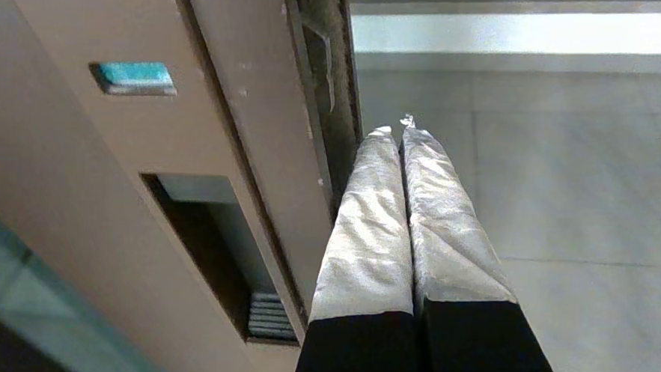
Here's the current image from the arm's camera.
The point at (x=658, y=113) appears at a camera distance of 165 cm.
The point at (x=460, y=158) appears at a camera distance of 162 cm.
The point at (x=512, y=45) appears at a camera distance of 174 cm.
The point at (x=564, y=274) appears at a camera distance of 132 cm.
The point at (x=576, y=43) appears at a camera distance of 171 cm.
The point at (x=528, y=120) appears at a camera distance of 170 cm.
